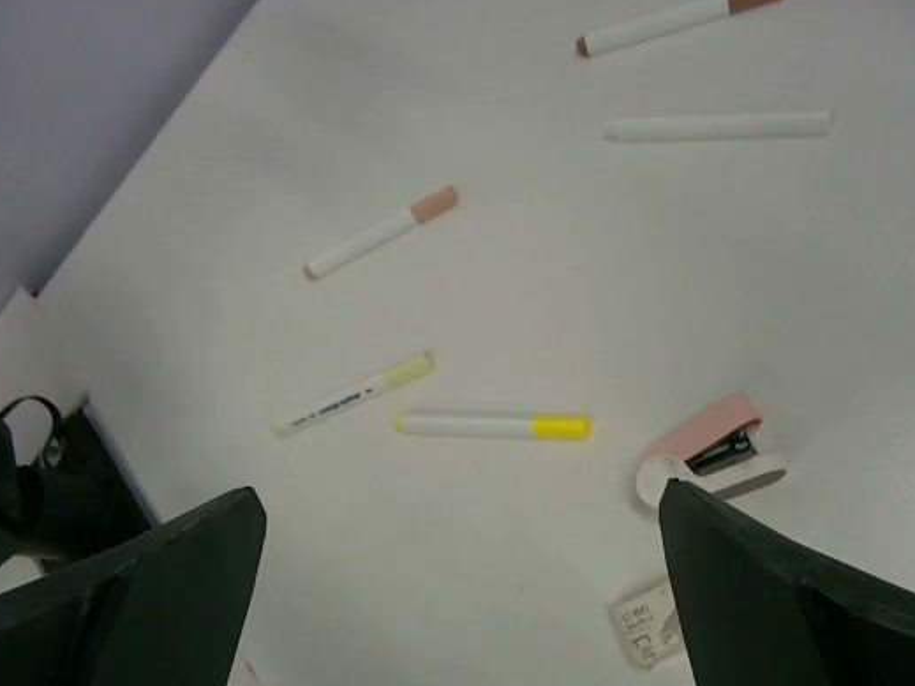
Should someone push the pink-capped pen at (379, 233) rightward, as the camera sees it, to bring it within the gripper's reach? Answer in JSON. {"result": "yes"}
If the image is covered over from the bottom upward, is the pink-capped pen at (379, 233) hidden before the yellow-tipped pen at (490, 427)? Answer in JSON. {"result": "no"}
